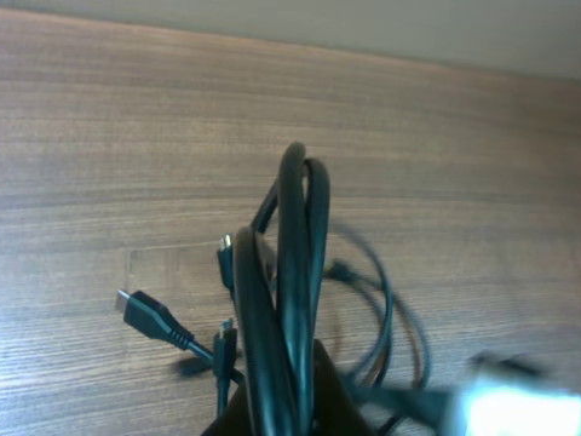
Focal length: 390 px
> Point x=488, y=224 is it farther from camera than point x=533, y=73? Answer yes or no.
No
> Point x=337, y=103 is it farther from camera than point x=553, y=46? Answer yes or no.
No
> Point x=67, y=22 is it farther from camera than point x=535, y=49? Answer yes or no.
No
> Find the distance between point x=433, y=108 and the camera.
About 51.1 cm
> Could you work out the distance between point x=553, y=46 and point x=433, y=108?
About 24.1 cm
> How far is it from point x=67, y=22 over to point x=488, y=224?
About 51.3 cm
